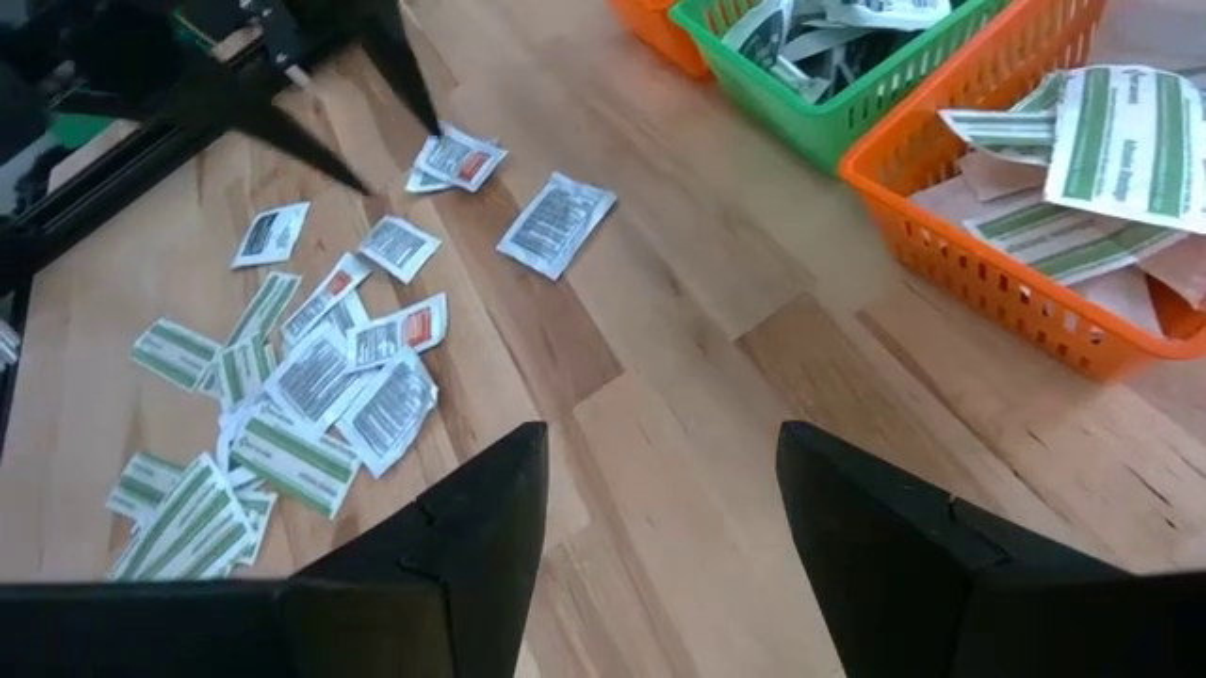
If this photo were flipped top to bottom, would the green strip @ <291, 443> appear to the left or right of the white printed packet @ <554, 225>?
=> Left
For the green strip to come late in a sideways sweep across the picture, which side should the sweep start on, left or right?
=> Right
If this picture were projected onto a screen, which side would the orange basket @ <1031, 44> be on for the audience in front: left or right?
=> Right
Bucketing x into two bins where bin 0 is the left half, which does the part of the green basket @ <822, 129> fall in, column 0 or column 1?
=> Column 1
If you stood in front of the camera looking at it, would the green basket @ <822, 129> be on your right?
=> No
